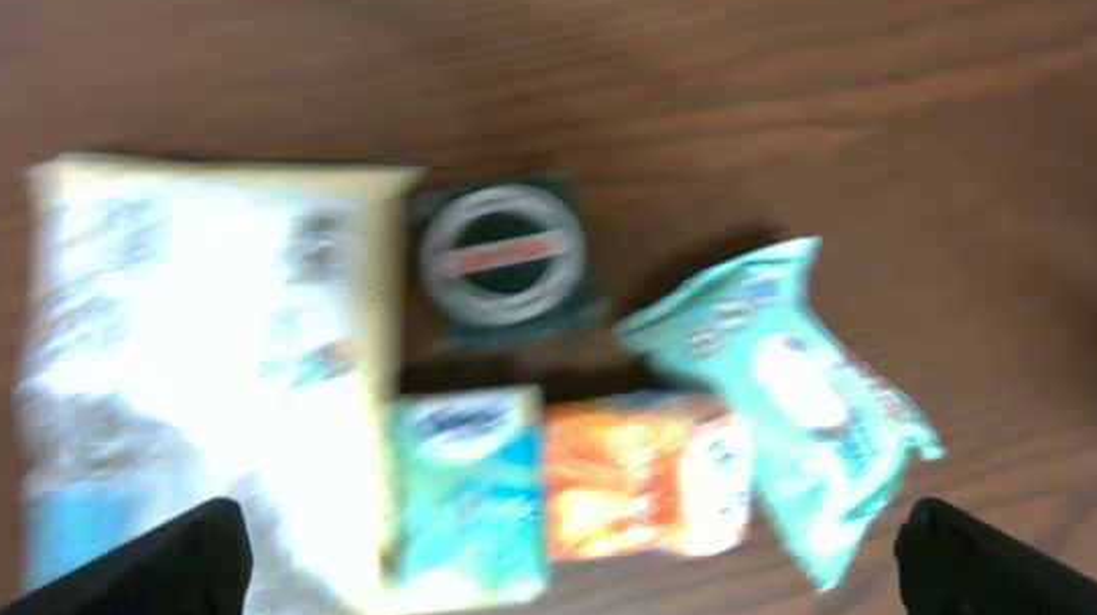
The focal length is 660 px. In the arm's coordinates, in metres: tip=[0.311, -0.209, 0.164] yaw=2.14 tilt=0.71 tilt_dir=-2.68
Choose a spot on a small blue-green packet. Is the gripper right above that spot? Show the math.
Small blue-green packet: at (466, 498)
Going straight down, the gripper lands at: (526, 499)
Error right in the image ≈ -0.021 m
Error up in the image ≈ 0.000 m
Image right, in the arm's axes = (cos(yaw), sin(yaw)) = (cos(2.14), sin(2.14)) = (-0.539, 0.842)
Image up, in the arm's axes = (-sin(yaw), cos(yaw)) = (-0.842, -0.539)
Move = error right · image right + error up · image up = -0.021 · (-0.539, 0.842) + 0.000 · (-0.842, -0.539) = (0.011, -0.018) m
New position = tip + move = (0.311, -0.209) + (0.011, -0.018) = (0.322, -0.227) m
Length of the move = √(0.011² + (-0.018)²) = 0.021 m
Lined up (within 0.02 m)? 0.021 ≥ 0.02, so no
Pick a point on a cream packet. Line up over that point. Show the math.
Cream packet: at (200, 386)
Going straight down, the gripper lands at: (526, 499)
Error right in the image ≈ -0.111 m
Error up in the image ≈ 0.035 m
Image right, in the arm's axes = (cos(yaw), sin(yaw)) = (cos(2.14), sin(2.14)) = (-0.539, 0.842)
Image up, in the arm's axes = (-sin(yaw), cos(yaw)) = (-0.842, -0.539)
Move = error right · image right + error up · image up = -0.111 · (-0.539, 0.842) + 0.035 · (-0.842, -0.539) = (0.030, -0.112) m
New position = tip + move = (0.311, -0.209) + (0.030, -0.112) = (0.341, -0.321) m
Length of the move = √(0.030² + (-0.112)²) = 0.116 m
Lined up to begin with (within 0.02 m)? 0.116 ≥ 0.02, so no
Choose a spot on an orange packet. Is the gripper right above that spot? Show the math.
Orange packet: at (644, 475)
Going straight down, the gripper lands at: (526, 499)
Error right in the image ≈ 0.041 m
Error up in the image ≈ 0.008 m
Image right, in the arm's axes = (cos(yaw), sin(yaw)) = (cos(2.14), sin(2.14)) = (-0.539, 0.842)
Image up, in the arm's axes = (-sin(yaw), cos(yaw)) = (-0.842, -0.539)
Move = error right · image right + error up · image up = 0.041 · (-0.539, 0.842) + 0.008 · (-0.842, -0.539) = (-0.029, 0.030) m
New position = tip + move = (0.311, -0.209) + (-0.029, 0.030) = (0.282, -0.179) m
Length of the move = √((-0.029)² + 0.030²) = 0.042 m
Lined up (within 0.02 m)? 0.042 ≥ 0.02, so no
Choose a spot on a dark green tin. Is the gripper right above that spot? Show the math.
Dark green tin: at (506, 266)
Going straight down, the gripper lands at: (526, 499)
Error right in the image ≈ -0.009 m
Error up in the image ≈ 0.086 m
Image right, in the arm's axes = (cos(yaw), sin(yaw)) = (cos(2.14), sin(2.14)) = (-0.539, 0.842)
Image up, in the arm's axes = (-sin(yaw), cos(yaw)) = (-0.842, -0.539)
Move = error right · image right + error up · image up = -0.009 · (-0.539, 0.842) + 0.086 · (-0.842, -0.539) = (-0.068, -0.054) m
New position = tip + move = (0.311, -0.209) + (-0.068, -0.054) = (0.243, -0.263) m
Length of the move = √((-0.068)² + (-0.054)²) = 0.087 m
Lined up (within 0.02 m)? 0.087 ≥ 0.02, so no
